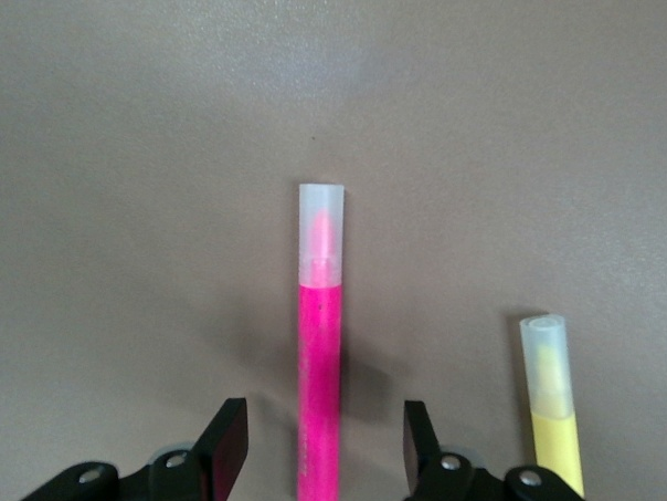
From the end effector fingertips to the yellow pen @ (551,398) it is 8.3 centimetres.
